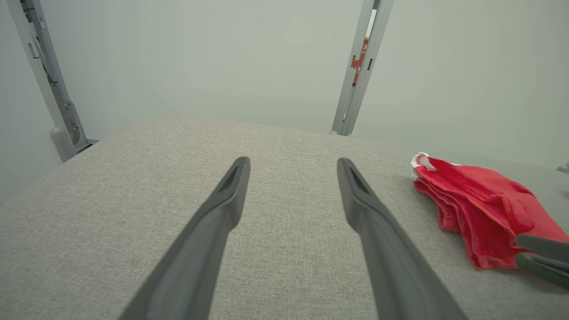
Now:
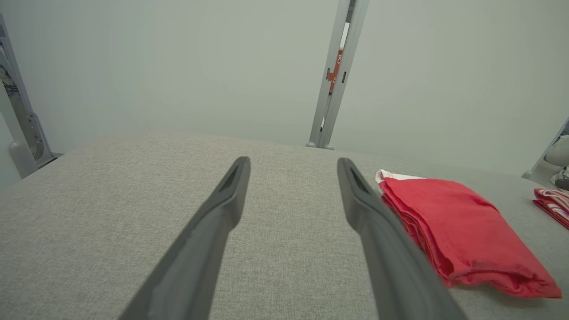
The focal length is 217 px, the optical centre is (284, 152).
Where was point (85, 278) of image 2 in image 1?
[137, 246]
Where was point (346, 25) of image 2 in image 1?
[373, 12]
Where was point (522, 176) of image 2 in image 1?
[557, 169]
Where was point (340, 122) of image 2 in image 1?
[365, 110]
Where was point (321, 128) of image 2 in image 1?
[343, 119]
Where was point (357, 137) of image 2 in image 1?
[382, 127]
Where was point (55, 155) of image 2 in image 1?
[90, 142]
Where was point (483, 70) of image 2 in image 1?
[520, 56]
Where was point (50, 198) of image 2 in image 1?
[98, 175]
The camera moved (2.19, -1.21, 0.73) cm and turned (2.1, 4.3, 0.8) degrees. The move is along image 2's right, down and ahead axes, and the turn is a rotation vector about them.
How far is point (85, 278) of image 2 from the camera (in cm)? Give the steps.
In image 1: (137, 246)
Lens distortion: too large to triangulate
Estimated depth ≈ 18.0 cm
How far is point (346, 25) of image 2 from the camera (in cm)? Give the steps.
In image 1: (373, 12)
Lens distortion: small
Corrected for the turn = (373, 12) rotated by (-2.1, -4.3, -0.8) degrees = (351, 25)
Parallax in x = 351 − 346 = 5 px, too small to triangulate
Estimated depth ≈ 63.8 cm
